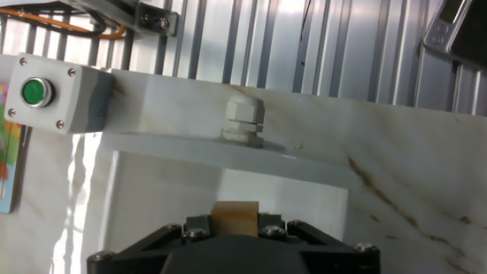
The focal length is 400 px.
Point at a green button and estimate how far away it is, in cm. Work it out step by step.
Position in the image: (34, 93)
Opposite edges: (22, 92), (46, 92)
Apparent size = 46 − 22 = 24 px
Physical size ≈ 2.3 cm
Distance from the camera = focal length × physical size / apparent size = 400 × 2.3 / 24 = 38.3 cm
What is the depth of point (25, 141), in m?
0.472
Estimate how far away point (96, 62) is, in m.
0.469
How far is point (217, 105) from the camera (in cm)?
44.8
